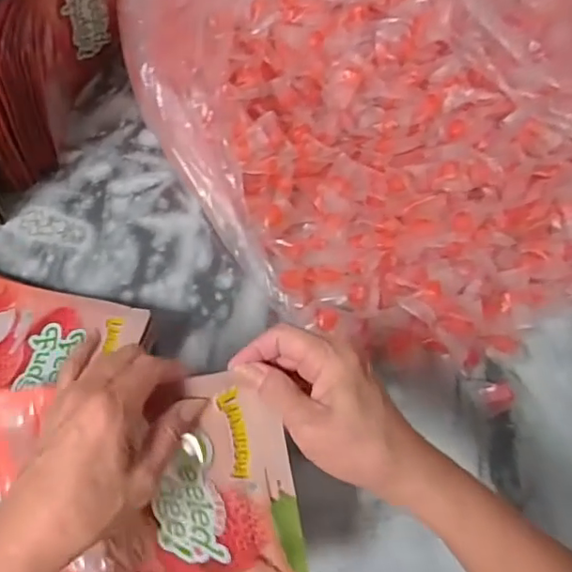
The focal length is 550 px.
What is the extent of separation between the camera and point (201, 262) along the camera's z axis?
0.549 metres

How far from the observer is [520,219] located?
54.6 centimetres

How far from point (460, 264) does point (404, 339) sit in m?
0.087

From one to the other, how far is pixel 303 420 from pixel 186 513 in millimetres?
112

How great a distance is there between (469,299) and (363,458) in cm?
23.5

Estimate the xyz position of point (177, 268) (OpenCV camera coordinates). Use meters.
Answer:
(-0.112, -0.018, 0.544)

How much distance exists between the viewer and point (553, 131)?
0.577m

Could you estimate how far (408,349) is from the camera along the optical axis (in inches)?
20.43

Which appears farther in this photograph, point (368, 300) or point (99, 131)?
point (99, 131)

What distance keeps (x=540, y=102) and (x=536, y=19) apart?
7.7 cm

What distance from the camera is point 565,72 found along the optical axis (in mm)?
594

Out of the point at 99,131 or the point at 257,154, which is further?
the point at 99,131

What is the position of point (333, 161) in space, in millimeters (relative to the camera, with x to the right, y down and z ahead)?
(44, -126, 565)

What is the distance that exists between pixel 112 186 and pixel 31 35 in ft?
0.558

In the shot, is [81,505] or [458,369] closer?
[81,505]

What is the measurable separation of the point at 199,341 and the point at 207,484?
0.188m

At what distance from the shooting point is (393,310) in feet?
1.684

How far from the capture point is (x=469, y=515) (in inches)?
12.22

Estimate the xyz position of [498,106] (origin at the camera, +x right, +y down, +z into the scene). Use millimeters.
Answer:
(207, -180, 586)

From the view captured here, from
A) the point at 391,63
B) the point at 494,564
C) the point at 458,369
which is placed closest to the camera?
the point at 494,564

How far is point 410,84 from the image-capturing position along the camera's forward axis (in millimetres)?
605

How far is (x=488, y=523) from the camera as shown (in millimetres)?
310

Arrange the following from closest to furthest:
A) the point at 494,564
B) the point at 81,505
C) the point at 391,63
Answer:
1. the point at 81,505
2. the point at 494,564
3. the point at 391,63
